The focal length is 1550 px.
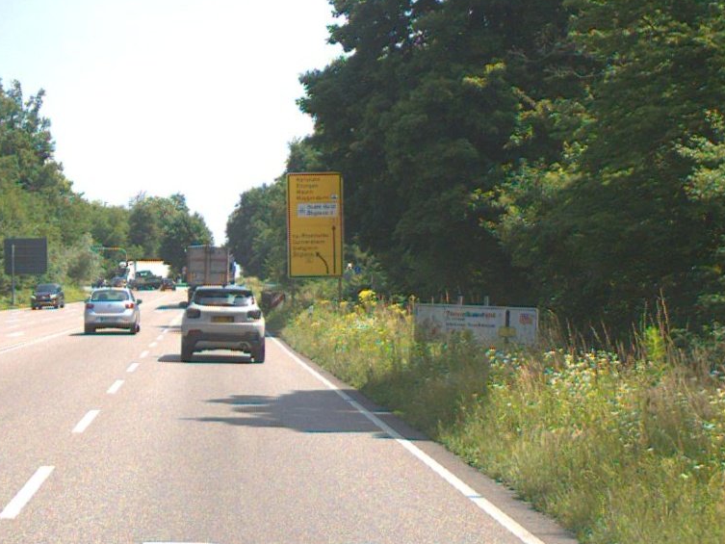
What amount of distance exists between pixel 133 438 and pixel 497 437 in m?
3.73

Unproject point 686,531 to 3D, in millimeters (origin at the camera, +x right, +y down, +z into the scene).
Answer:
(1755, 1344, 8587)

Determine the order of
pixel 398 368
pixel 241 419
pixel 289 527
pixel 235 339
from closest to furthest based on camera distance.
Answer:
pixel 289 527
pixel 241 419
pixel 398 368
pixel 235 339

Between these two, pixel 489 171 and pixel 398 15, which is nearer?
pixel 489 171

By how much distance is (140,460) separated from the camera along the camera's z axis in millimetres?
13463

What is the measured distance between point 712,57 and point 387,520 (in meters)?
25.2

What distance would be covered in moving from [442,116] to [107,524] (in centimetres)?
4241

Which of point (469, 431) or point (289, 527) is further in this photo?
point (469, 431)

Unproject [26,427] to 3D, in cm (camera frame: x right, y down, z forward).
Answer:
(-353, 156, 1610)

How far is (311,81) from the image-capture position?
189ft

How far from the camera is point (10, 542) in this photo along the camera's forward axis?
9.11m

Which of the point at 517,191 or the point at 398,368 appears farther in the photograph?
the point at 517,191

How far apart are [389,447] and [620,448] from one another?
4005mm

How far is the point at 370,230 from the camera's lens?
56886mm

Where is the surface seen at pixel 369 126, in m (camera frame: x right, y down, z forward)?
(0.23, -4.87, 54.90)

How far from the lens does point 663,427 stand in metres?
11.7

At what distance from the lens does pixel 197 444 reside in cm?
1487

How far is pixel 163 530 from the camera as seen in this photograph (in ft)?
32.3

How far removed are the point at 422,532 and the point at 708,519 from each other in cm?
200

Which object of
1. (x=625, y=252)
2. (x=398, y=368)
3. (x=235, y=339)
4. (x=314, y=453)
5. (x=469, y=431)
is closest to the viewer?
(x=314, y=453)

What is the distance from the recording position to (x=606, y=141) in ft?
122

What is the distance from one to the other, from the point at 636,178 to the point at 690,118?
6.90ft

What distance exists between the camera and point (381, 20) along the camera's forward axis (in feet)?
185
